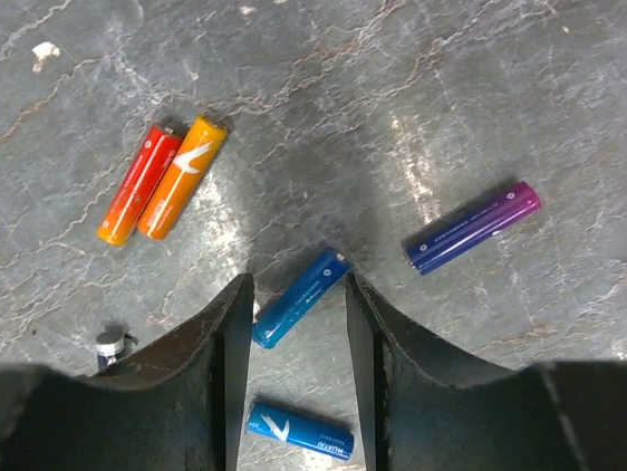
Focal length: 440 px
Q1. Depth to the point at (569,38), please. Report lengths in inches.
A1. 5.0

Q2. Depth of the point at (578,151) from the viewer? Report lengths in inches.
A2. 5.4

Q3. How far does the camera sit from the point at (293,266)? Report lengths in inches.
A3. 6.0

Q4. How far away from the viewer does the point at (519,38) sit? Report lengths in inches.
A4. 5.0

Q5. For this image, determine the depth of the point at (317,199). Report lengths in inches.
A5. 5.7

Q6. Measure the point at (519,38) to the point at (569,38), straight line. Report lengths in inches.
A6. 0.6

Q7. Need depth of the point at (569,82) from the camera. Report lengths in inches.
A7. 5.2

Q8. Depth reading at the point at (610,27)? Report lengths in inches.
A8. 5.0

